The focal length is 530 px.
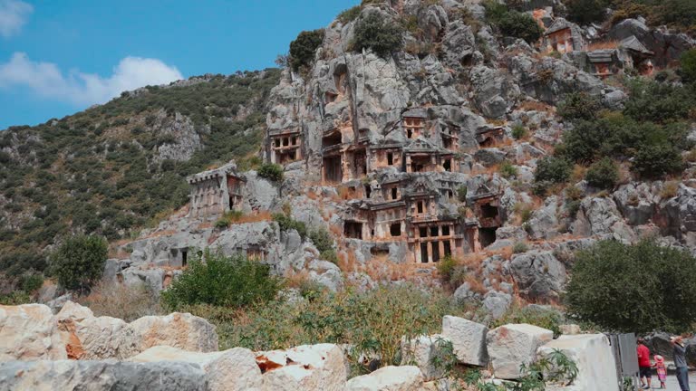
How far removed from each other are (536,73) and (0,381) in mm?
52175

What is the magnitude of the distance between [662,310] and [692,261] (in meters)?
2.60

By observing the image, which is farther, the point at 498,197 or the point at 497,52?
the point at 497,52

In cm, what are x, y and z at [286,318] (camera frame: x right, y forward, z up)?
(-132, 1141, -265)

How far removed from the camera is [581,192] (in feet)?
122

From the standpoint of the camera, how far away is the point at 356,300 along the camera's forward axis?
9.91 meters

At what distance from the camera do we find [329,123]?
48.2 m

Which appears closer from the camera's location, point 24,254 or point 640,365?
point 640,365

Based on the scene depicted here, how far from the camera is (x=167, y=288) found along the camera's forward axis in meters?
30.0

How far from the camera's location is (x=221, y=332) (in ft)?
42.5

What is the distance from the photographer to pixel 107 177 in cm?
7825

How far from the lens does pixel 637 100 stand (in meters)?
43.7

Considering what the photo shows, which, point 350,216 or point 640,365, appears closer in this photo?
point 640,365

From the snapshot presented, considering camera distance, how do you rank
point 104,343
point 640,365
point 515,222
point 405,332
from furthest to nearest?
point 515,222 → point 640,365 → point 405,332 → point 104,343

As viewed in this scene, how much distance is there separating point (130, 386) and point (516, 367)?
5.72 m

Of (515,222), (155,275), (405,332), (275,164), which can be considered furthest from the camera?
(275,164)

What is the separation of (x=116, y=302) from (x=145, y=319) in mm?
19455

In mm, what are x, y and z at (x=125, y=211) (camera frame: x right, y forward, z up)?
(-29151, 69125, -2078)

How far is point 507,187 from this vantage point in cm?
4062

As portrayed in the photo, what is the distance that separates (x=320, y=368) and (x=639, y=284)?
1735cm

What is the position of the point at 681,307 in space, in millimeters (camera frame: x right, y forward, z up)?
(12264, 19375, -4110)

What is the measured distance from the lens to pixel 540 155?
44.3 metres

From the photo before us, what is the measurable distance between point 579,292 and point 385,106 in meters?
29.9
